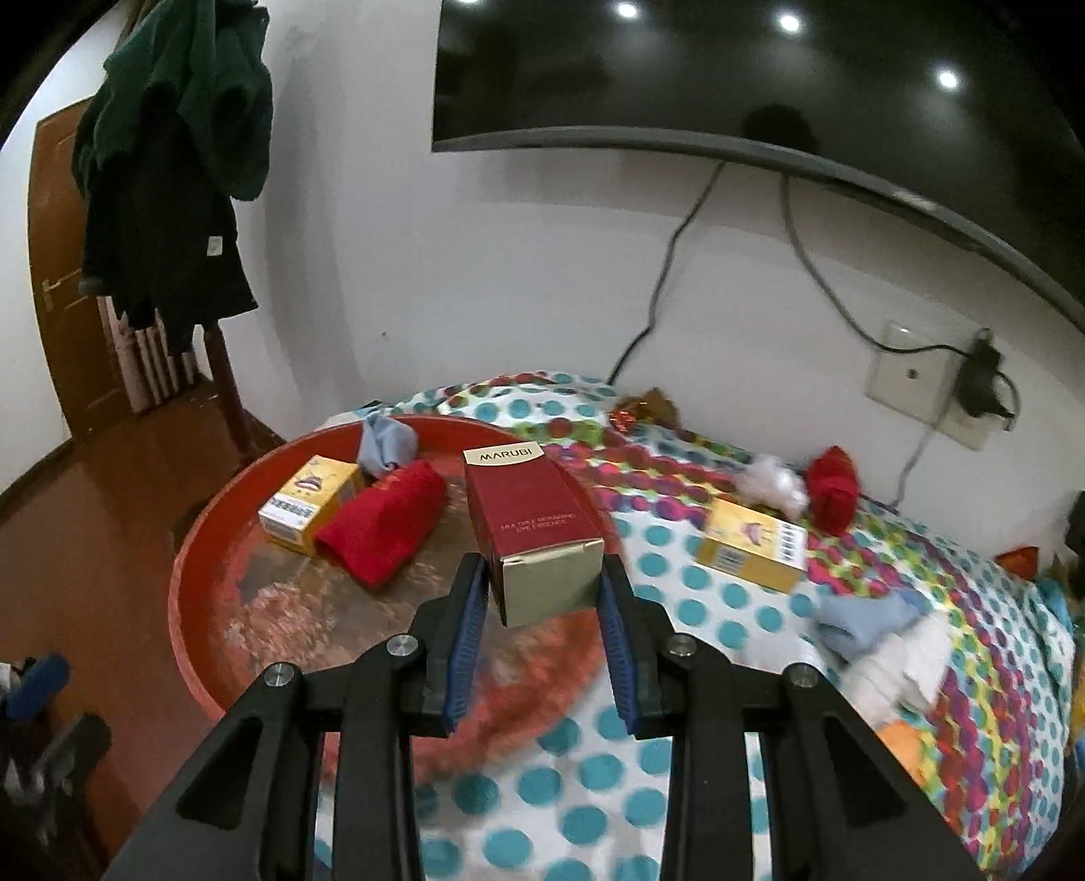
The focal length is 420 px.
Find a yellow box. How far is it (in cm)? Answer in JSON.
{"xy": [744, 543], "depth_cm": 28.5}
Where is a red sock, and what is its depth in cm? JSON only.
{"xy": [378, 530], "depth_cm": 27.2}
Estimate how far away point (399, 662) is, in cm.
7.0
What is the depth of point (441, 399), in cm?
63.1
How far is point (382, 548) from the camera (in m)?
0.271
